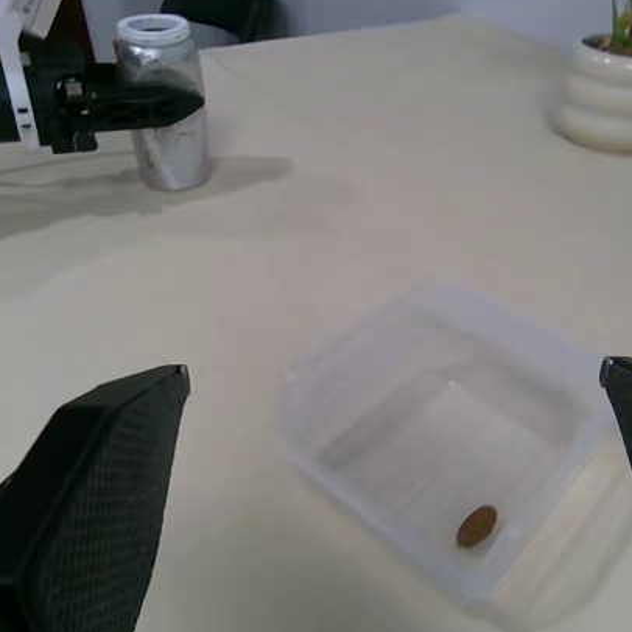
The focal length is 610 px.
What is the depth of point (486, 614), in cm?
21.5
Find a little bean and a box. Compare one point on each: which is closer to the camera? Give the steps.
Little bean: at (478, 528), depth ≈ 23.3 cm
Box: at (445, 428), depth ≈ 28.4 cm
Depths: 23.3 < 28.4
Closer: little bean
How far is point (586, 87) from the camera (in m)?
0.545
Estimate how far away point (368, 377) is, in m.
0.308
